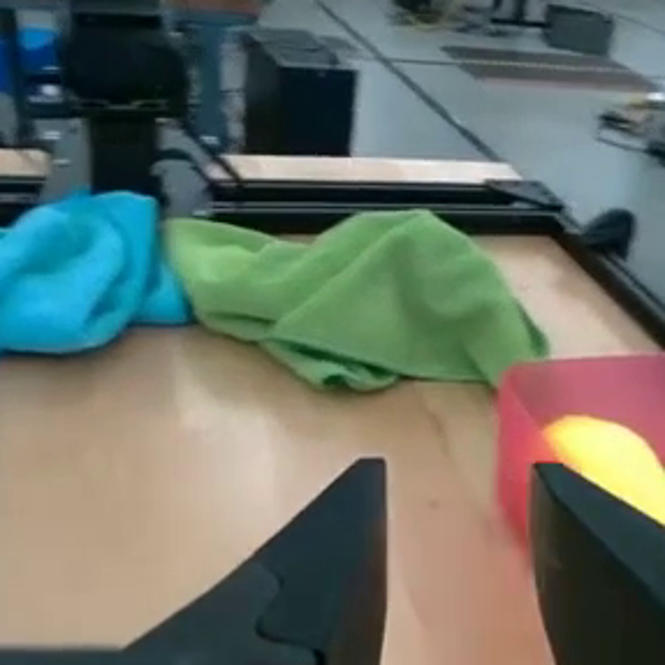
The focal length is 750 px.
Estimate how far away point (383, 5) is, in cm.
601.1
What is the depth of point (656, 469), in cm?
33.7
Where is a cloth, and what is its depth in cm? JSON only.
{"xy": [378, 307], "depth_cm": 44.7}
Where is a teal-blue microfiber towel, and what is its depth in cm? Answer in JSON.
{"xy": [38, 288], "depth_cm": 44.0}
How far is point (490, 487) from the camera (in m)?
0.391
